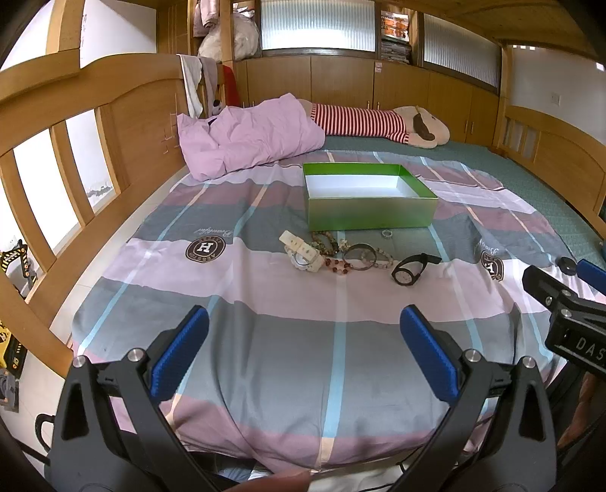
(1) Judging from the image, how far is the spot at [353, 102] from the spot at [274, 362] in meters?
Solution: approximately 1.424 meters
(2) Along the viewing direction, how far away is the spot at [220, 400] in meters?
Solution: approximately 0.206 meters
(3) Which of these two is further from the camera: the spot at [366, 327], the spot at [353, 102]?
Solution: the spot at [353, 102]
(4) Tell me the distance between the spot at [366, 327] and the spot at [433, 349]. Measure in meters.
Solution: approximately 0.231 meters
